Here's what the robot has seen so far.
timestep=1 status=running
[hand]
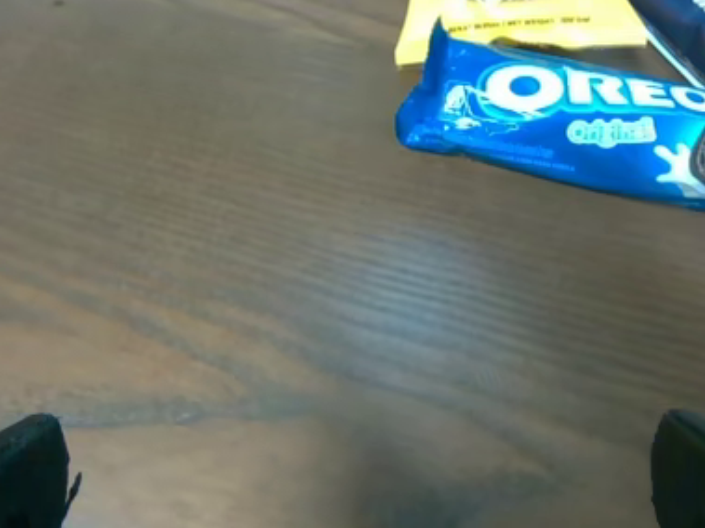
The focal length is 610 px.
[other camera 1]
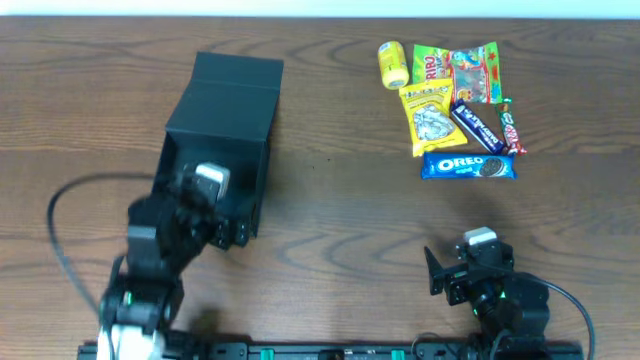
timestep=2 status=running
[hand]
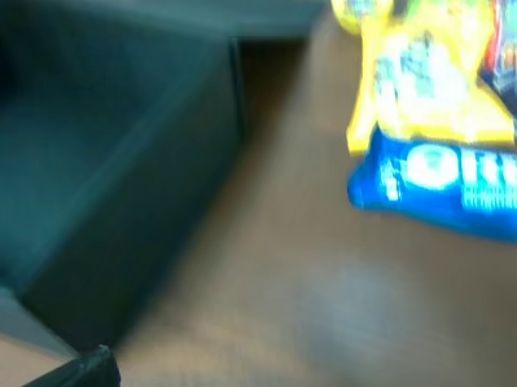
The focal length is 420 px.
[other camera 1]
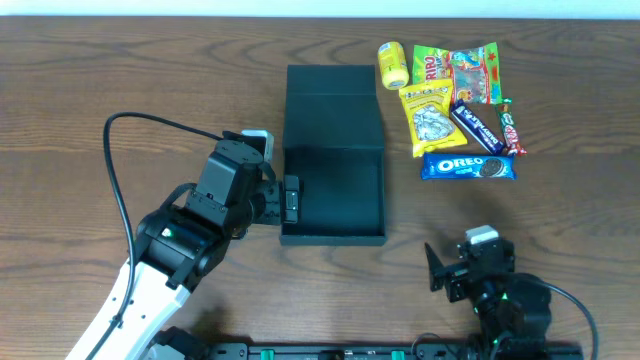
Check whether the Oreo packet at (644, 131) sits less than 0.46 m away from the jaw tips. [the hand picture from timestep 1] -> Yes
